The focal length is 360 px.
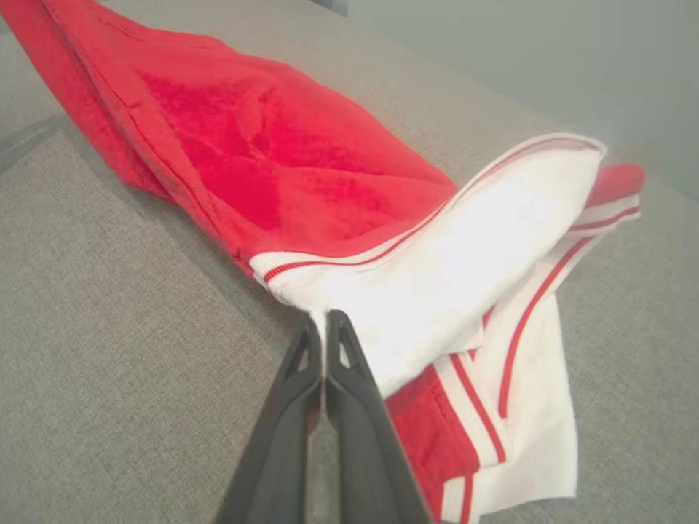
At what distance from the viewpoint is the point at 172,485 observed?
0.15m

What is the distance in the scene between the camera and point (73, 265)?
0.20 meters

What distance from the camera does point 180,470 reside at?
0.15 meters

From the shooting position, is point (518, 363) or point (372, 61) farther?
point (372, 61)

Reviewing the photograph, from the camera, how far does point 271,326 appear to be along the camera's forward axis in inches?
7.24

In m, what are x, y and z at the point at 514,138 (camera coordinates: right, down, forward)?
(0.133, -0.100, 0.300)

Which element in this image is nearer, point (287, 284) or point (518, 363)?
point (287, 284)

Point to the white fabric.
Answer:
[435, 276]

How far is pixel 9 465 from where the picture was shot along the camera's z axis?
154 mm

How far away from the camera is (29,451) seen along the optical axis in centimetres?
15.7

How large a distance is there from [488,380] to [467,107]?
0.839 feet

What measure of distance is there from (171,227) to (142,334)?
2.72 inches

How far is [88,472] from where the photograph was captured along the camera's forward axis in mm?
152

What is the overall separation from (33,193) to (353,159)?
0.736 ft

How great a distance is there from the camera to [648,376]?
189 millimetres

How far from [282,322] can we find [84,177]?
18.5 cm

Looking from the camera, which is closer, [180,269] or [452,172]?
[180,269]

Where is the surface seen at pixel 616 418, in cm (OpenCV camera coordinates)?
(12.4, 7.3, 17.5)
